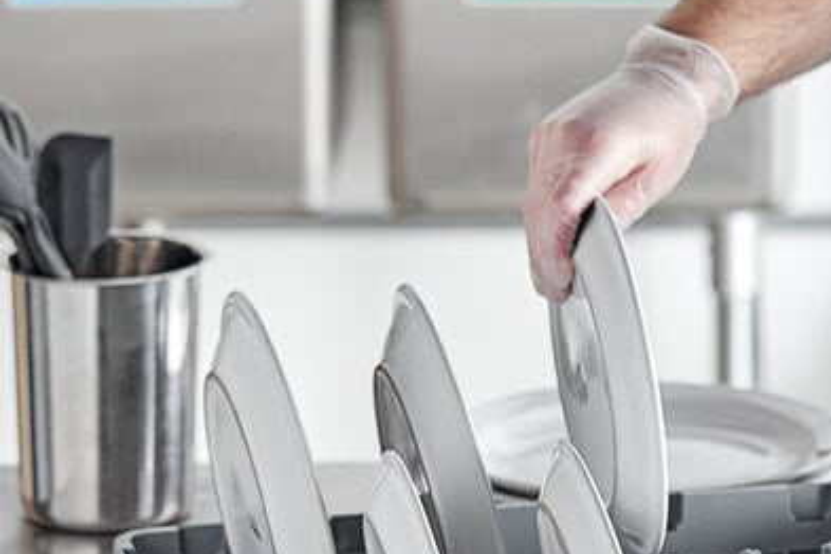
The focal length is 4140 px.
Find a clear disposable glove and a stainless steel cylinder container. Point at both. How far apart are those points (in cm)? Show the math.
Clear disposable glove: pixel (620, 144), depth ≈ 240.7 cm
Stainless steel cylinder container: pixel (108, 388), depth ≈ 250.9 cm
Difference in the image plane ≈ 33.9 cm
Depth difference = 250.9 - 240.7 = 10.2 cm
Total distance = √(difference in the image plane² + depth difference²) = √(33.9² + 10.2²) = 35.4 cm
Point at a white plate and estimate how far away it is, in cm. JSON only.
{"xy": [451, 487], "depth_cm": 216.7}
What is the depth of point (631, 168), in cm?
241.9
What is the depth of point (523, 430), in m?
2.66
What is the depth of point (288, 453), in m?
2.08
